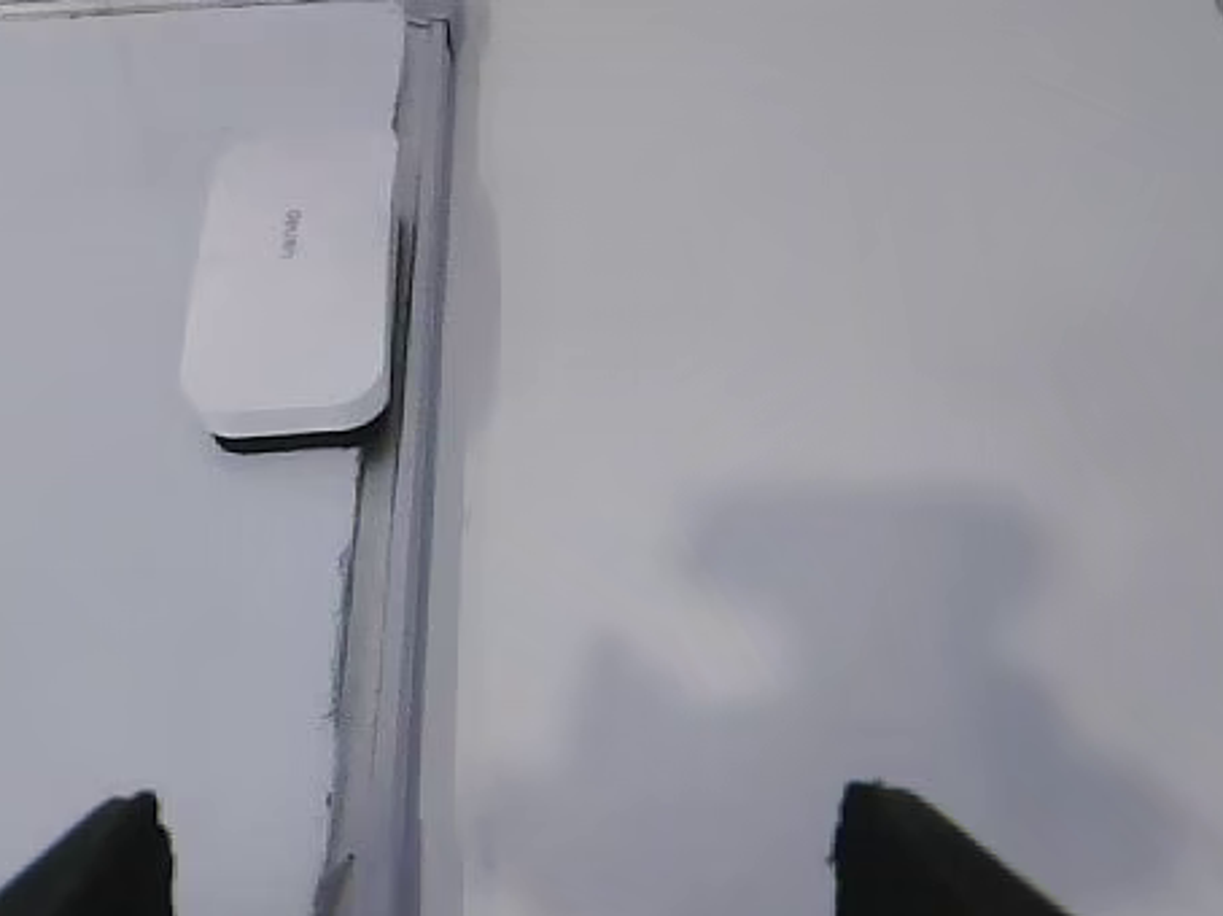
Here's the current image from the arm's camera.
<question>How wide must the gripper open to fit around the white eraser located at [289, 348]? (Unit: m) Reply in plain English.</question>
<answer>Close to 0.062 m.</answer>
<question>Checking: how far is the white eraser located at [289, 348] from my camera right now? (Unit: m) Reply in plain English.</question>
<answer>Its depth is about 0.392 m.</answer>
